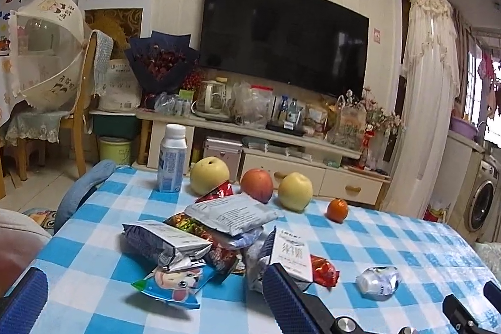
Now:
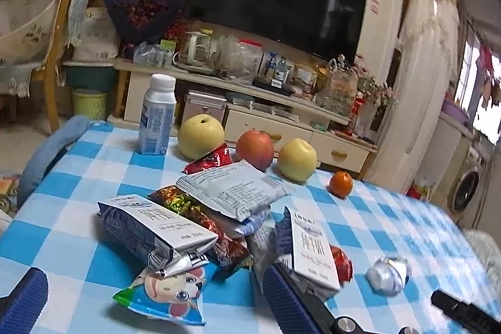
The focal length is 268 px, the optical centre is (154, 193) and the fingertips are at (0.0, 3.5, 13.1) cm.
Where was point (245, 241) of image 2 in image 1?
[240, 253]
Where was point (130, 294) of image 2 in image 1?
[143, 284]
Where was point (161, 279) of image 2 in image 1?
[167, 273]
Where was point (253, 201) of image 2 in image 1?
[244, 221]
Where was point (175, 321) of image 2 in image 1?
[178, 306]
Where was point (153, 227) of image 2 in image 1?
[162, 235]
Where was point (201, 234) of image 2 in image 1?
[199, 241]
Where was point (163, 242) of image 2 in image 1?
[169, 244]
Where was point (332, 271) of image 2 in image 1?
[307, 269]
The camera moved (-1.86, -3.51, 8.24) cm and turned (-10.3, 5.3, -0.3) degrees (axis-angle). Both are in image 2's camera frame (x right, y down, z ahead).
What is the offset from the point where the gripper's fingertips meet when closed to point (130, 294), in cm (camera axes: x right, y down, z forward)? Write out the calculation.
Match in image 1: (143, 284)
Lens distortion: small
Corrected for the turn = (143, 284) rotated by (10.3, -5.3, 0.3) degrees = (119, 233)
Shift in y = 233 - 294 = -61 px
Pixels from centre = 233 - 193 = 40 px
Depth = (focal length * move down - pixels from centre * move ahead) / shift = (268 * (-3.51) - 40 * 8.24) / (-61) = (-940.68 - 329.6) / (-61) = -1270.28 / (-61) = 20.8 cm
Right of the camera ≈ -2.0 cm
Down from the camera ≈ 8.3 cm
Offset = (right, down, depth) - fingertips = (-2.0, 8.3, 20.8) - (0.0, 3.5, 13.1) = (-2.0, 4.8, 7.7) cm
Would the fingertips close on that exact spot? no
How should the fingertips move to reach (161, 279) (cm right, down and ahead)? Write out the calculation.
Match in image 1: (167, 273)
Lens distortion: small
Corrected for the turn = (167, 273) rotated by (10.3, -5.3, 0.3) degrees = (142, 223)
Shift in y = 223 - 279 = -56 px
Pixels from centre = 223 - 193 = 30 px
Depth = (focal length * move down - pixels from centre * move ahead) / shift = (268 * (-3.51) - 30 * 8.24) / (-56) = (-940.68 - 247.2) / (-56) = -1187.88 / (-56) = 21.2 cm
Right of the camera ≈ 0.6 cm
Down from the camera ≈ 7.0 cm
Offset = (right, down, depth) - fingertips = (0.6, 7.0, 21.2) - (0.0, 3.5, 13.1) = (0.6, 3.5, 8.1) cm
Would the fingertips close on that exact spot? no
